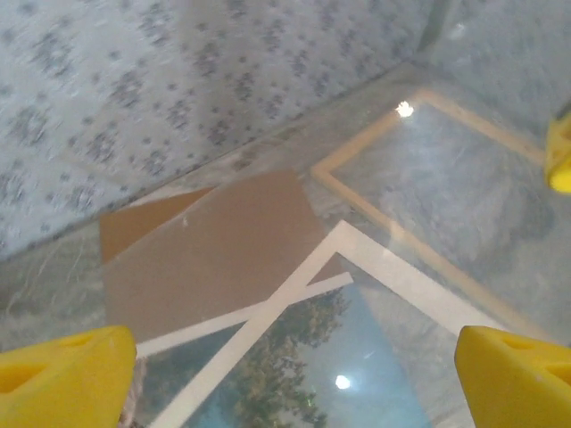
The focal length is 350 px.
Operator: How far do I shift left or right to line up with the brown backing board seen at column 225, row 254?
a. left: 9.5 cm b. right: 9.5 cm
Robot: a
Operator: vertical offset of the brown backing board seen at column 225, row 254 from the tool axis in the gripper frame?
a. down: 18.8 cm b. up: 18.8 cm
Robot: a
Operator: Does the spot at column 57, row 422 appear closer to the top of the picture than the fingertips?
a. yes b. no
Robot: b
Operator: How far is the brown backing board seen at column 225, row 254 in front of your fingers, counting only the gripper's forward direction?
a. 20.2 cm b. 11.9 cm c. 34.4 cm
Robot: c
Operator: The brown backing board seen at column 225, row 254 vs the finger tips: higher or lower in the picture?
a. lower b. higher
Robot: b
